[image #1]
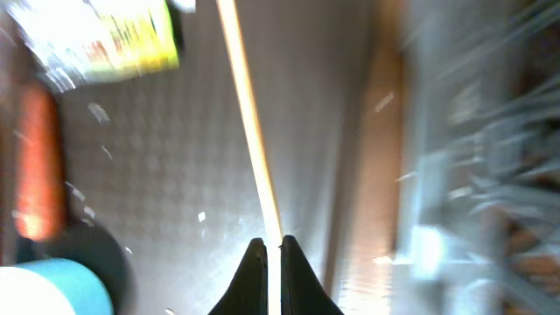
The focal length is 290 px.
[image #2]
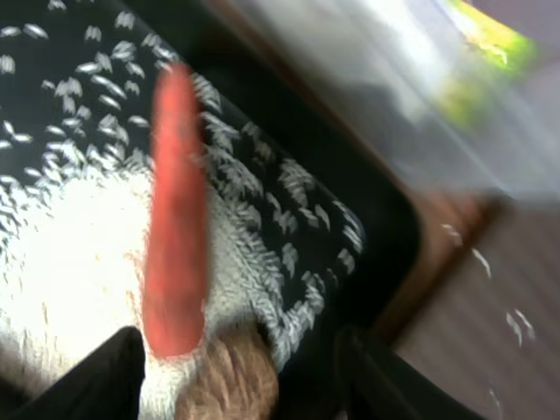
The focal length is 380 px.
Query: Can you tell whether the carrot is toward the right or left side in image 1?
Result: Left.
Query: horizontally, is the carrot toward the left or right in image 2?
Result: Left.
